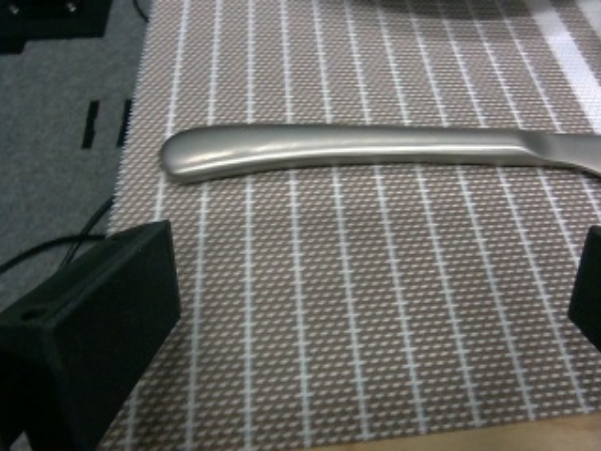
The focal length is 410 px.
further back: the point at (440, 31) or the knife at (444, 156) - the point at (440, 31)
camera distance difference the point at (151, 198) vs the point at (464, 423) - 3.3 centimeters
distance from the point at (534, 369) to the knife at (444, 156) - 6.3 centimeters
